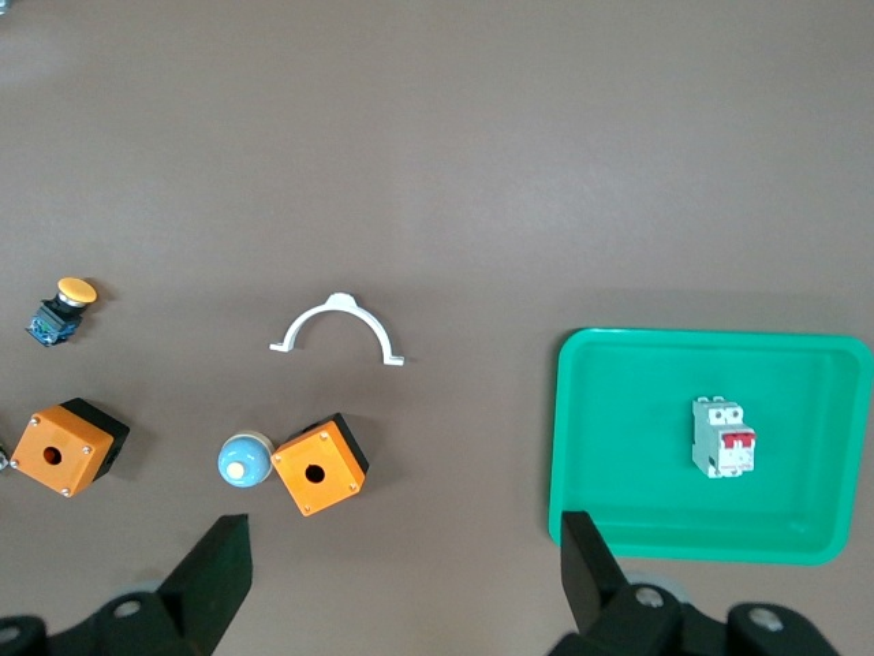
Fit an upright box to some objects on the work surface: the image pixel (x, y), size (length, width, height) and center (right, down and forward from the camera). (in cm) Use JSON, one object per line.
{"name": "orange box", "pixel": [321, 466], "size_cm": [8.6, 8.3, 6.3], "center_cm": [-12.7, 14.7, 60.0]}
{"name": "white plastic arch handle", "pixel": [344, 302], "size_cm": [14.5, 7.2, 2.1], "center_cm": [-10.9, -0.2, 59.6]}
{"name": "blue round object", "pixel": [243, 461], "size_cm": [5.8, 5.6, 4.0], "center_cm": [-22.0, 15.0, 61.8]}

